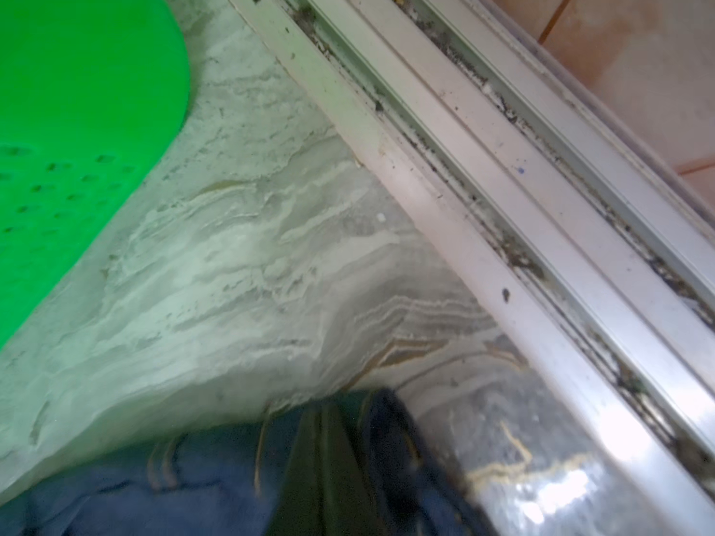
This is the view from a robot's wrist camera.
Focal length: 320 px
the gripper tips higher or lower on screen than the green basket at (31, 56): lower
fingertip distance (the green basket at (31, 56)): 4 inches
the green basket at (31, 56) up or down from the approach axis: up
